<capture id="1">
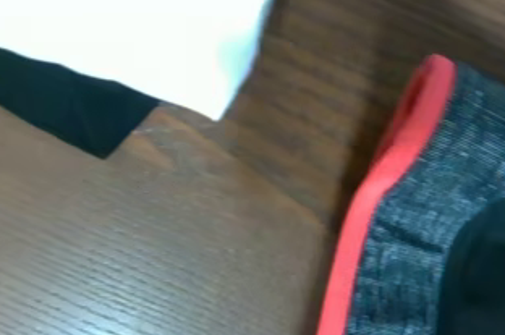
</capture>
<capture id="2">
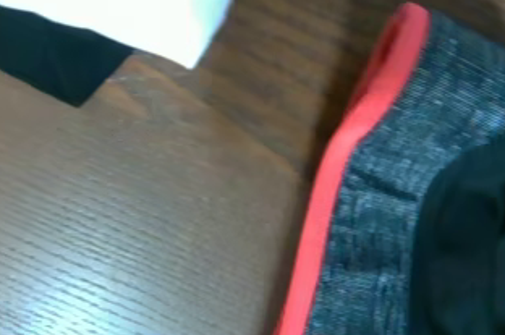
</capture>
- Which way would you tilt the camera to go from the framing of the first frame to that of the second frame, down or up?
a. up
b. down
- b. down
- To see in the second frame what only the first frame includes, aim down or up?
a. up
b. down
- a. up
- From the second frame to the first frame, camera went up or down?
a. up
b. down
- a. up
